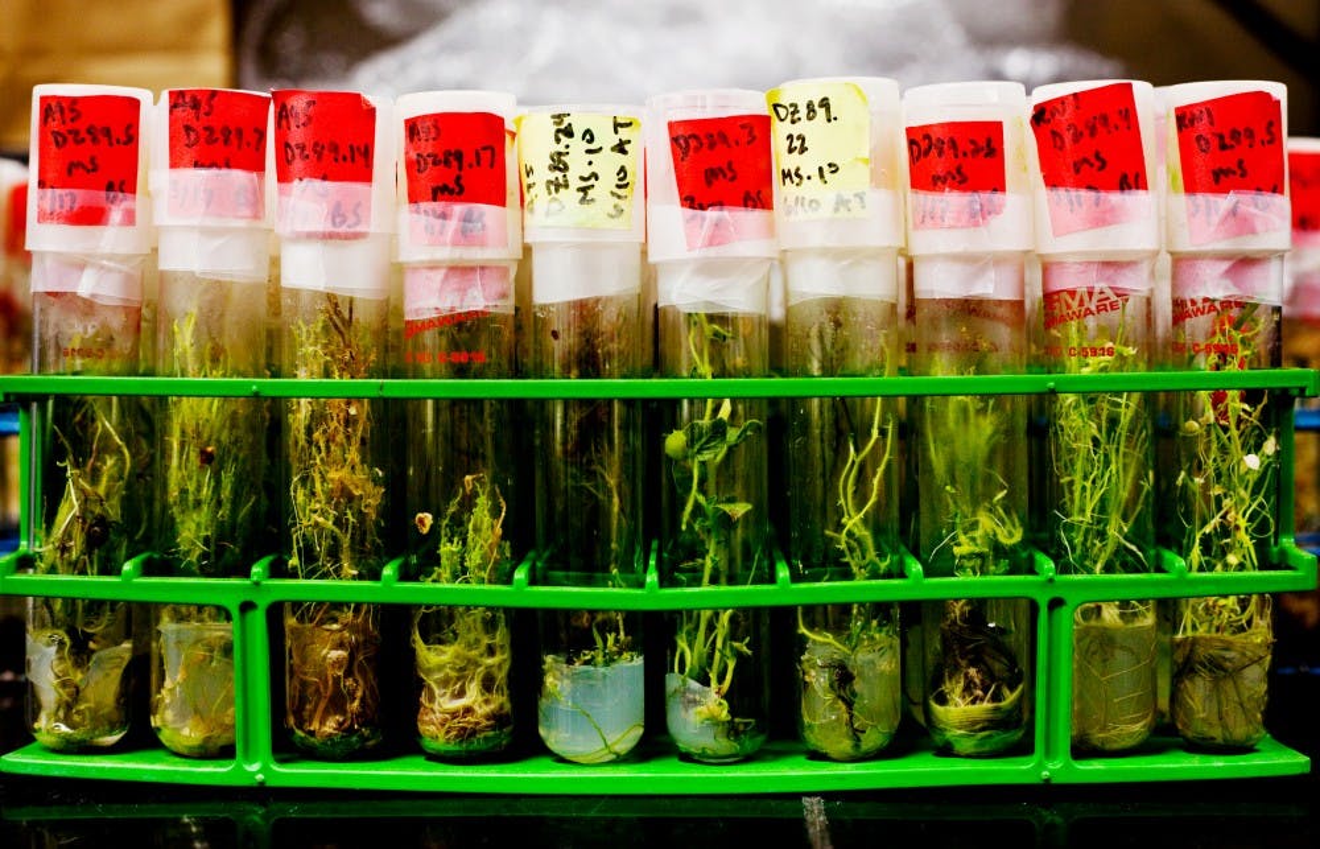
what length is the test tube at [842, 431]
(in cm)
approximately 16.0 centimeters
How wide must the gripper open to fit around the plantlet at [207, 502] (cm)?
approximately 2.5 centimeters
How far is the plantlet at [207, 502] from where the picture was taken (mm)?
approximately 420 millimeters
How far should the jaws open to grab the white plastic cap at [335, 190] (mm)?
approximately 27 millimeters
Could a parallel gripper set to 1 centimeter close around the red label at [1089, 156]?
no
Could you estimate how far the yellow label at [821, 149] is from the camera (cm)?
approximately 40.4 centimeters
